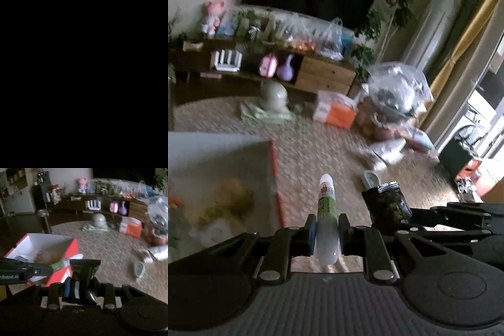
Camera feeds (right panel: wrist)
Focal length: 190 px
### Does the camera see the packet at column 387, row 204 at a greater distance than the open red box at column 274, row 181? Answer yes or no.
no

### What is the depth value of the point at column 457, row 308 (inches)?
1.5in

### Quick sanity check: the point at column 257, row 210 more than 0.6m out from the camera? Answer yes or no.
no

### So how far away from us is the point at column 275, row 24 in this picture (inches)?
54.9in

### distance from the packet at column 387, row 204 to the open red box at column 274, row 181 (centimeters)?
15.6cm

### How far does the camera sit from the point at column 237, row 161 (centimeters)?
31.6cm

